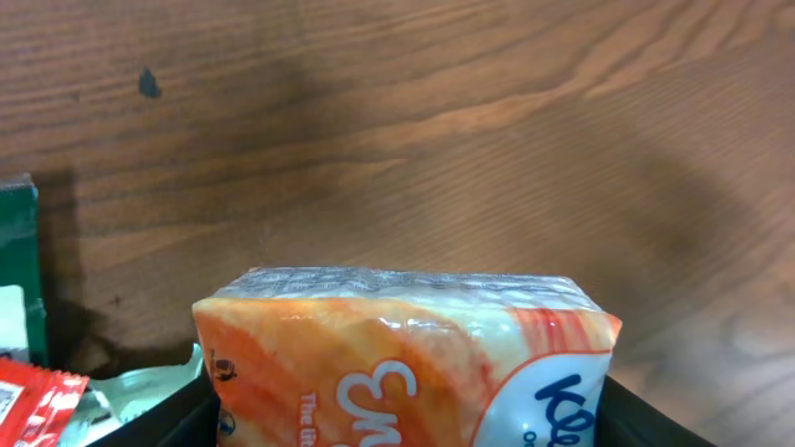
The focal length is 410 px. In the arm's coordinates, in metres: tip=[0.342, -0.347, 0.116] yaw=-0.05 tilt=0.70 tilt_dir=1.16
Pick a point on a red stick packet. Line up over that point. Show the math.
Red stick packet: pixel (40, 391)
Spot straight below the gripper: (395, 366)
Error right in the picture ≈ -0.109 m
Error up in the picture ≈ -0.017 m
Picture right, in the arm's axes = (cos(yaw), sin(yaw)) = (cos(-0.05), sin(-0.05)) = (0.999, -0.050)
Picture up, in the arm's axes = (-sin(yaw), cos(yaw)) = (0.050, 0.999)
Move = error right × picture right + error up × picture up = -0.109 × (0.999, -0.050) + (-0.017) × (0.050, 0.999) = (-0.110, -0.012) m
Goal = tip + move = (0.342, -0.347) + (-0.110, -0.012) = (0.232, -0.359) m
Distance to move = √((-0.110)² + (-0.012)²) = 0.111 m
Lined up before moving (within 0.02 m)? 0.111 ≥ 0.02, so no
